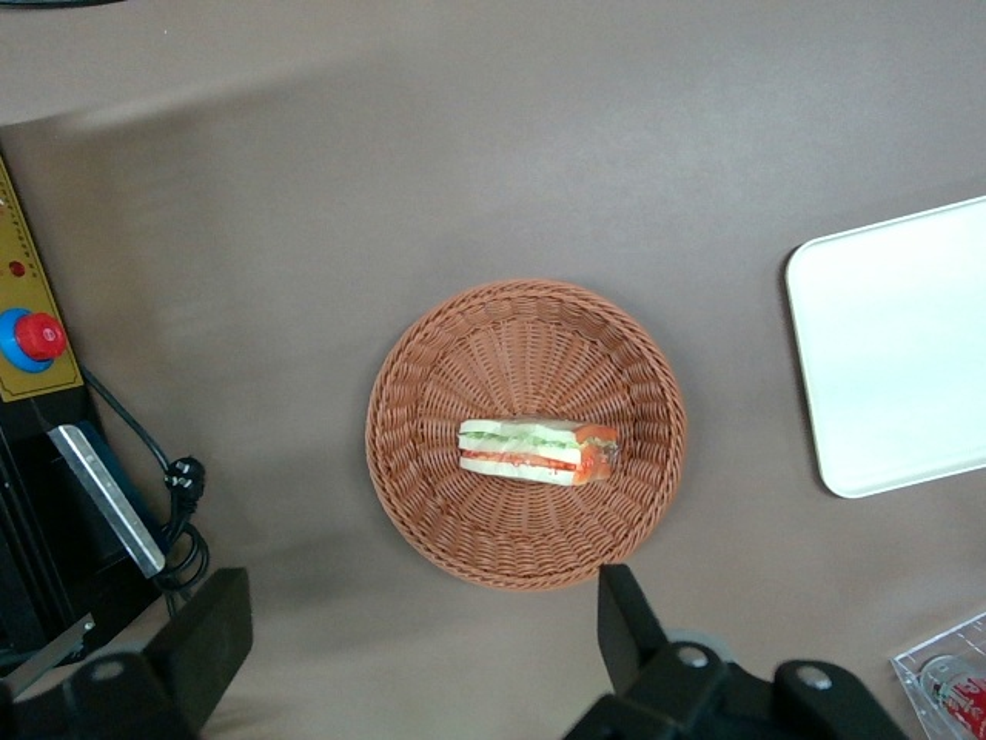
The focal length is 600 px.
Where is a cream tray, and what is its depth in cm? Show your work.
Pixel: (908, 355)
Edge pixels: (882, 224), (928, 480)
Span in the image = √((928 - 882)² + (480 - 224)²) = 260 px
Real span ≈ 26.5 cm
Depth = focal length · real span / span in the image = 600 · 26.5 / 260 = 61.2 cm
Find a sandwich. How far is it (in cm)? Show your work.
Pixel: (538, 452)
Edge pixels: (534, 481), (540, 420)
Span in the image = √((540 - 534)² + (481 - 420)²) = 61 px
Real span ≈ 5.1 cm
Depth = focal length · real span / span in the image = 600 · 5.1 / 61 = 50.2 cm
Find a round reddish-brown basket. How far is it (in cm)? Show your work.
Pixel: (524, 341)
Edge pixels: (365, 435), (684, 435)
Span in the image = 684 - 365 = 319 px
Real span ≈ 29.4 cm
Depth = focal length · real span / span in the image = 600 · 29.4 / 319 = 55.3 cm
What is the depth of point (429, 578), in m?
0.62
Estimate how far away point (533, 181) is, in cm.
56.8
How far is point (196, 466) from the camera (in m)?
0.59
